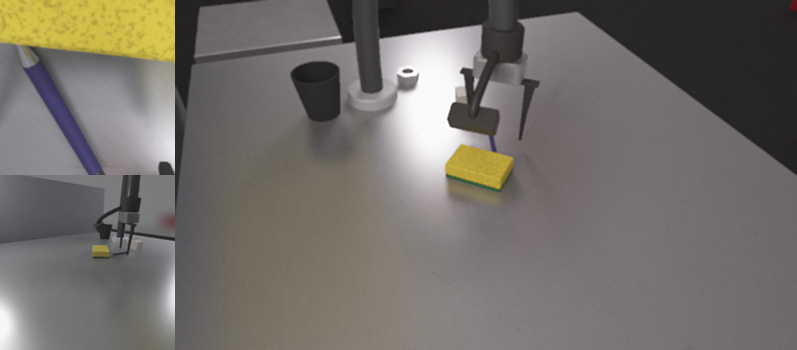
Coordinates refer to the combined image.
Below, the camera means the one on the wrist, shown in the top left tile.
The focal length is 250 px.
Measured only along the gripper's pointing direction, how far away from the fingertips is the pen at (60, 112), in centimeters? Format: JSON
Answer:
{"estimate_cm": 0.6}
